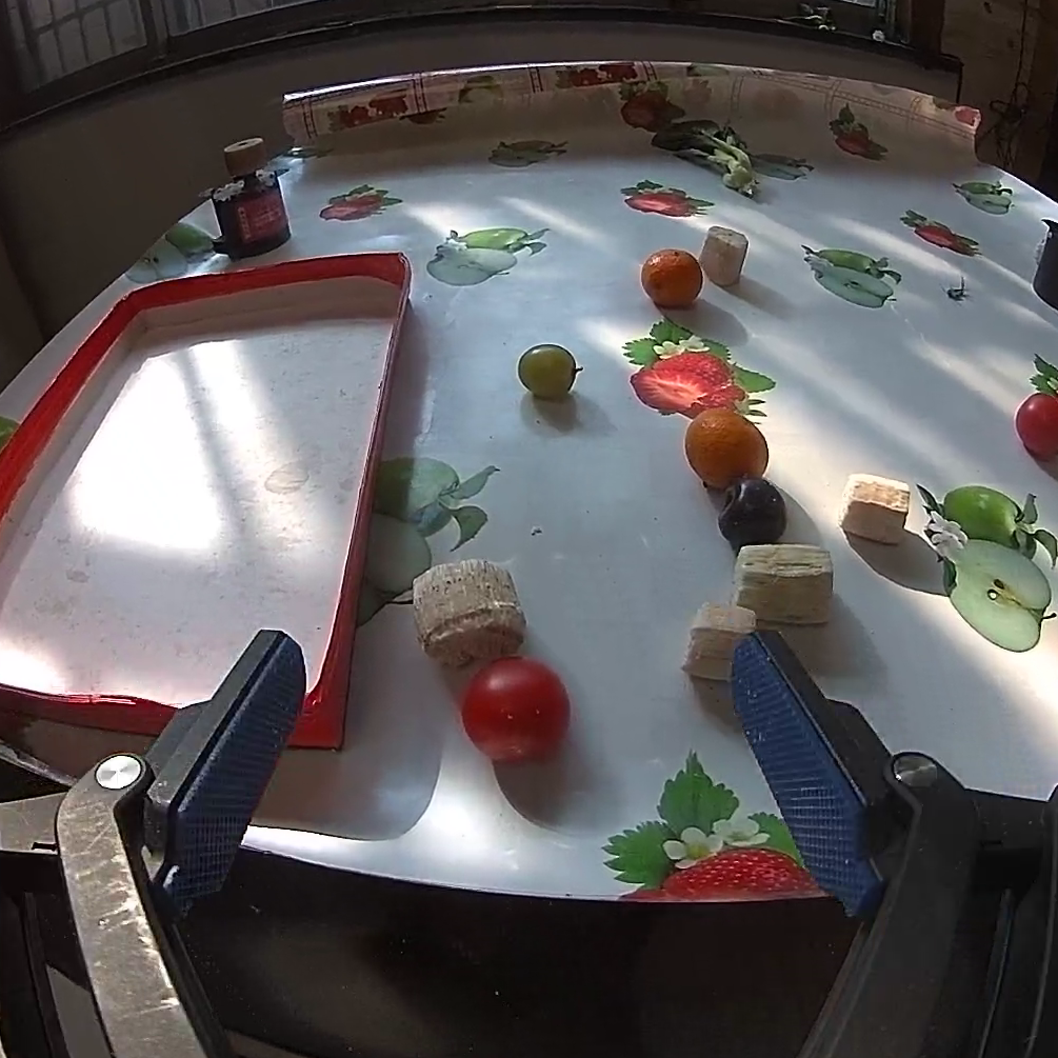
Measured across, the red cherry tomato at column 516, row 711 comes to 31 millimetres.
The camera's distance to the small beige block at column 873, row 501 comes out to 226 millimetres.
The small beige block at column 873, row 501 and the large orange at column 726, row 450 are 63 millimetres apart.
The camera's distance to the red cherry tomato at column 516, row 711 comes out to 173 millimetres.
